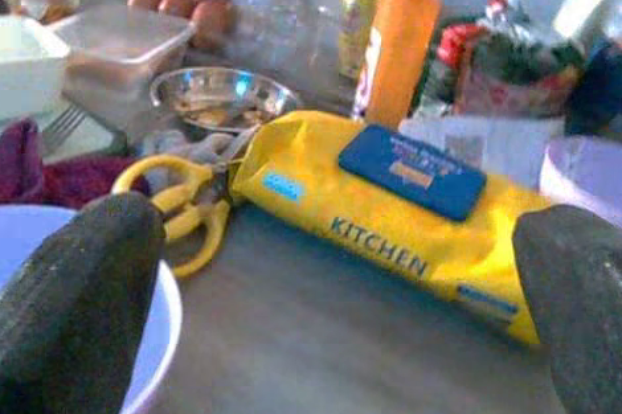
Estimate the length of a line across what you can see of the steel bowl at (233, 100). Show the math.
Real size: about 13.8 cm
Edge pixels: (152, 100), (301, 100)
Size in the image = 301 - 152 = 149 px
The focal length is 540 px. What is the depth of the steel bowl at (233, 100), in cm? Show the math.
Depth = focal length * real size / size in the image = 540 * 13.8 / 149 = 50.0 cm
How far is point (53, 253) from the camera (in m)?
0.072
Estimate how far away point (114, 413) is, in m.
0.077
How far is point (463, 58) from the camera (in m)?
0.480
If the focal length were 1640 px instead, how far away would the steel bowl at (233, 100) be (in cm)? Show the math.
Depth = focal length * real size / size in the image = 1640 * 13.8 / 149 = 151.9 cm
